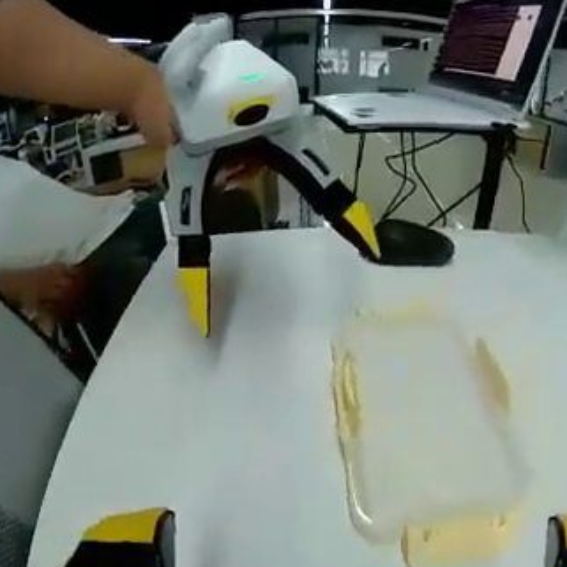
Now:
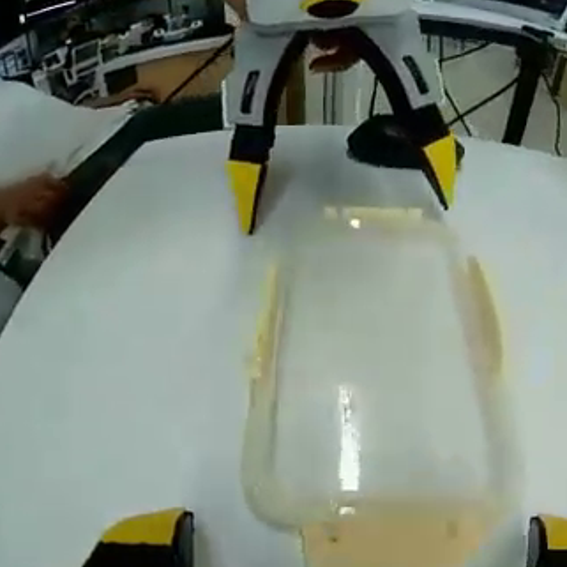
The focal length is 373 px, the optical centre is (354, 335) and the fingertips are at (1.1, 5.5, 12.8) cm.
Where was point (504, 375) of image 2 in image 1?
[512, 412]
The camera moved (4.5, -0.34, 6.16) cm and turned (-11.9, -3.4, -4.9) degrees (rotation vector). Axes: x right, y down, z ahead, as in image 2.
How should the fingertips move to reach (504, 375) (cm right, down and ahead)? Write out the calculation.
Same point in image 1: (512, 412)
Lens distortion: too large to triangulate
Depth ≈ 17.4 cm
Right of the camera ≈ 7.5 cm
Down from the camera ≈ 2.0 cm
From the fingertips = (right, down, depth) − fingertips = (7.5, 2.0, 17.4) − (1.1, 5.5, 12.8) = (6.4, -3.5, 4.6) cm
Between the fingers? no
